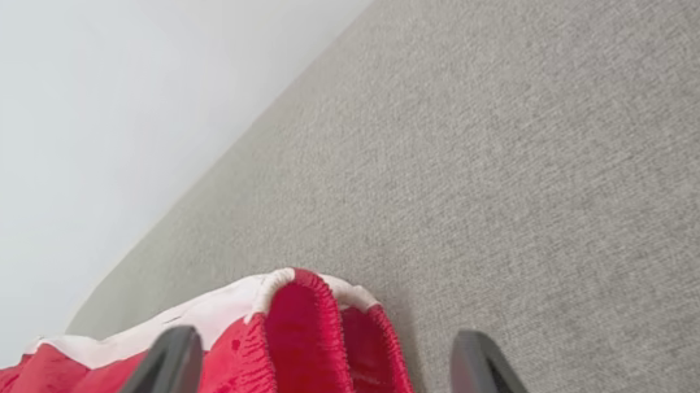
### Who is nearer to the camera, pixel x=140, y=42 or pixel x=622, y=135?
pixel x=622, y=135

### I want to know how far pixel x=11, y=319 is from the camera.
approximately 100.9 cm

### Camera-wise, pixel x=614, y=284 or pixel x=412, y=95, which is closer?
pixel x=614, y=284

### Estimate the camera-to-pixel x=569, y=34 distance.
approximately 25.5 cm

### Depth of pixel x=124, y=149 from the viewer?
approximately 75.8 cm

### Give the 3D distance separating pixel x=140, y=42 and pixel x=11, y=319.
approximately 60.4 cm

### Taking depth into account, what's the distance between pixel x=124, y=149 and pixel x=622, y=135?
approximately 65.2 cm

